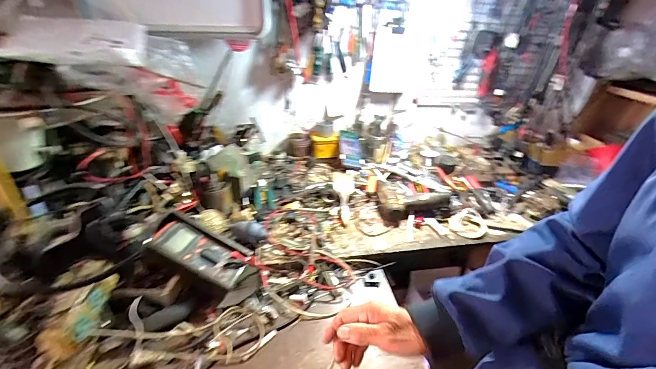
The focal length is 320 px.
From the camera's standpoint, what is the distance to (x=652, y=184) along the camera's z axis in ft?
0.781

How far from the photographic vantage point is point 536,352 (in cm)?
36.0

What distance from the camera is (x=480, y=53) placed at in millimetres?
1174

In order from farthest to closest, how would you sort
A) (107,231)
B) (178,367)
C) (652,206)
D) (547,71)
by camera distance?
(547,71)
(107,231)
(178,367)
(652,206)

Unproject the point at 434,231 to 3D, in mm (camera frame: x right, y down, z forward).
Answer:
(295, 130, 871)

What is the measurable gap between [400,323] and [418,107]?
3.501 ft

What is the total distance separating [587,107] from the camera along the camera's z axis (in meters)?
1.291

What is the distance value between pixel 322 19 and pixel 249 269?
35.52 inches

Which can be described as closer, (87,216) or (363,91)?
(87,216)

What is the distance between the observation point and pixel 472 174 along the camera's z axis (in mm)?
1133

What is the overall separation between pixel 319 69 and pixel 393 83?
11.84 inches

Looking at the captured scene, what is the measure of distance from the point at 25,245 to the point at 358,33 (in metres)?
1.098

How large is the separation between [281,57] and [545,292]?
3.544ft

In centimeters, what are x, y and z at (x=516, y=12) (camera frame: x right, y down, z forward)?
(67.1, -61.2, 112.0)

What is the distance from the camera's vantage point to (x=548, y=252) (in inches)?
14.87

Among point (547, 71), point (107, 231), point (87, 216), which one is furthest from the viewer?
point (547, 71)

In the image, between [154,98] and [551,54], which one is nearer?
[154,98]

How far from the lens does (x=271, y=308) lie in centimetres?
63.2

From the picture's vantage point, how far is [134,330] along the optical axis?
54.8 cm

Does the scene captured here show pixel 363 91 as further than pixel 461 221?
Yes

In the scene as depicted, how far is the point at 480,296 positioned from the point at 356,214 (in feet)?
1.806

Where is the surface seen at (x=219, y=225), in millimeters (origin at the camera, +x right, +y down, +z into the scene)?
(-272, 102, 789)

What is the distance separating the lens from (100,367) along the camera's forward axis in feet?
1.723
